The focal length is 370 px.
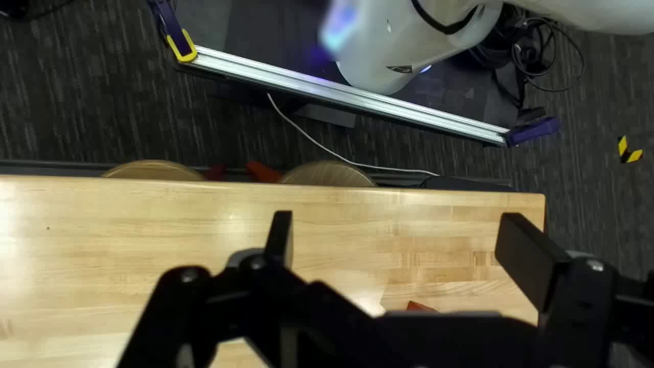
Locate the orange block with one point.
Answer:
(420,307)

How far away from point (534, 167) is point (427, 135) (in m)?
0.686

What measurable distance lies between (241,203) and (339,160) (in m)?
1.176

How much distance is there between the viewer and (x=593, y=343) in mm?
77

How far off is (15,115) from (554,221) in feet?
8.296

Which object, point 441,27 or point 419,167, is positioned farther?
point 419,167

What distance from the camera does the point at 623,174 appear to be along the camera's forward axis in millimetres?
2206

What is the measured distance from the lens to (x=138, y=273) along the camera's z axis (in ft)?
1.717

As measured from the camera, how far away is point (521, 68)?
2.198 ft

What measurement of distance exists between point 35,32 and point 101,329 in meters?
1.334

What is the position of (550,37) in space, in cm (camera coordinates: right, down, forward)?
(41.7, -27.7, 70.4)

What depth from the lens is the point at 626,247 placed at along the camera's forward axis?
223.8 cm

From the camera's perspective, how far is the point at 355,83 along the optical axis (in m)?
0.583

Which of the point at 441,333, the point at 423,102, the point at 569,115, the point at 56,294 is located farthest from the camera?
the point at 569,115

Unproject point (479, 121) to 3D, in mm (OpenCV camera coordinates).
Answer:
(262, -108, 647)

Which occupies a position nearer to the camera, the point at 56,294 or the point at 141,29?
the point at 56,294

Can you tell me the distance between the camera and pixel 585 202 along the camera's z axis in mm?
2144

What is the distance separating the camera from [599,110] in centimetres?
213.7
